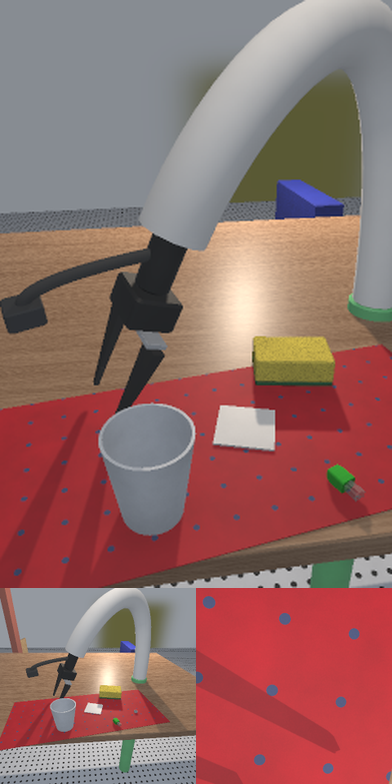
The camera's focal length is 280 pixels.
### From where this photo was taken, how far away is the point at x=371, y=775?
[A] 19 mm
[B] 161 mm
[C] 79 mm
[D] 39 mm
[B]

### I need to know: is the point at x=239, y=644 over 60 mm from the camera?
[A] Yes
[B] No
[A]

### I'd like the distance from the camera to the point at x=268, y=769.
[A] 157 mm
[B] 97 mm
[A]

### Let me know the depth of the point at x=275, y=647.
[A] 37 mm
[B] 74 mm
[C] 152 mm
[C]

